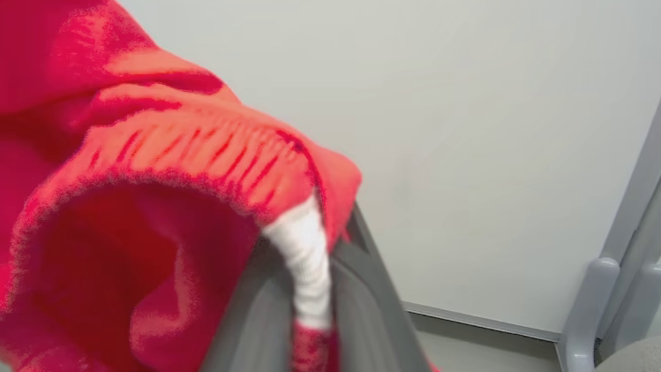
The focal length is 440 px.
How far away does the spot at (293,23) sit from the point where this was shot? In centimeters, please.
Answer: 57.9
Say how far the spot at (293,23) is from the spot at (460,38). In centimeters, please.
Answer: 22.1
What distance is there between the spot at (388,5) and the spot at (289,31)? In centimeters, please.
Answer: 14.0
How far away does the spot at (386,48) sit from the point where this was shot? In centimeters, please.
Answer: 57.3
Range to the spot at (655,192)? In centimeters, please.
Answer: 60.0
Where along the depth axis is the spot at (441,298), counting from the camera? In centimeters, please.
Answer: 74.7
